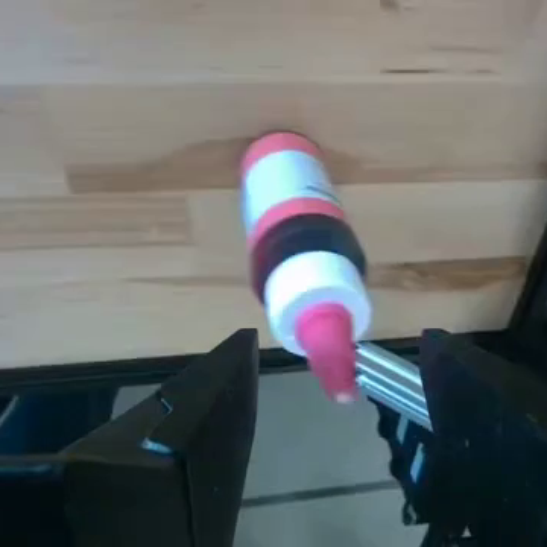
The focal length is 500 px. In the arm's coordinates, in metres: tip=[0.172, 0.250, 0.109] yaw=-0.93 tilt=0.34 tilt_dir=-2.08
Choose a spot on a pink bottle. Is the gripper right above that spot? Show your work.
Pink bottle: pixel (304, 231)
Going straight down, the gripper lands at: (312, 216)
Error right in the picture ~ -0.003 m
Error up in the picture ~ -0.003 m
Picture right, in the arm's axes = (cos(yaw), sin(yaw)) = (cos(-0.93), sin(-0.93)) = (0.598, -0.802)
Picture up, in the arm's axes = (-sin(yaw), cos(yaw)) = (0.802, 0.598)
Move = error right * picture right + error up * picture up = -0.003 * (0.598, -0.802) + (-0.003) * (0.802, 0.598) = (-0.004, 0.001) m
Target = tip + move = (0.172, 0.250) + (-0.004, 0.001) = (0.168, 0.251) m
Length of the move = sqrt((-0.004)**2 + 0.001**2) = 0.004 m
Lined up (within 0.02 m)? 0.004 < 0.02, so yes
